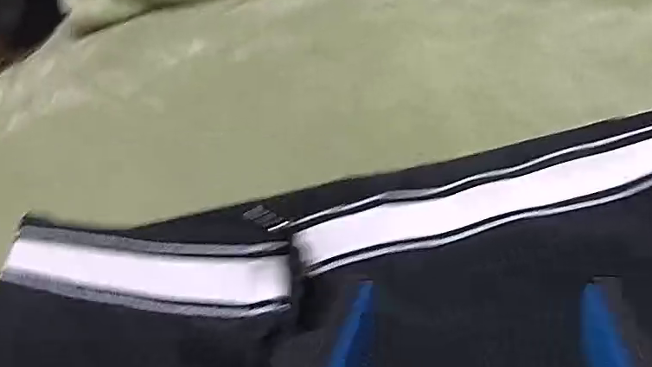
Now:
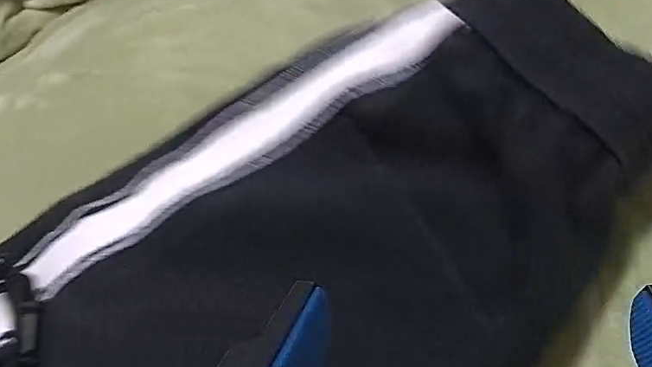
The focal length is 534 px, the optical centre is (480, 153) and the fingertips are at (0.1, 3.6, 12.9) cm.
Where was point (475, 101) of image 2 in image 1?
out of view
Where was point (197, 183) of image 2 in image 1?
[525, 204]
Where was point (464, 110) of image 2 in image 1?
out of view
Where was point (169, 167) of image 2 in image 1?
[496, 182]
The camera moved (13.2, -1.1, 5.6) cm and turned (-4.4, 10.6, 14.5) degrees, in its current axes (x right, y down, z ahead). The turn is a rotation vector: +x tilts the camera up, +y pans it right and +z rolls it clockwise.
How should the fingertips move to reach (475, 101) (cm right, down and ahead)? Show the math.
Same point in image 1: out of view, so can't triangulate
Estimated depth: about 22.9 cm
Right of the camera = (x - centre x) * depth / focal length = (475 - 480) * 22.9 / 534 = -0.2 cm
Down from the camera = (y - centre y) * depth / focal length = (101 - 153) * 22.9 / 534 = -2.2 cm
Offset = (right, down, depth) - fingertips = (-0.2, -2.2, 22.9) - (0.1, 3.6, 12.9) = (-0.3, -5.8, 10.0) cm
Is that point where the fingertips would close? no
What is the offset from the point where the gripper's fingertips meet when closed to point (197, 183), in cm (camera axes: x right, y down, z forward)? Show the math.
Same point in image 1: (525, 204)
Lens distortion: too large to triangulate
Estimated depth: about 26.4 cm
Right of the camera: about -15.6 cm
Down from the camera: about 1.7 cm
Offset = (right, down, depth) - fingertips = (-15.6, 1.7, 26.4) - (0.1, 3.6, 12.9) = (-15.7, -1.9, 13.5) cm
Is that point where the fingertips would close? no
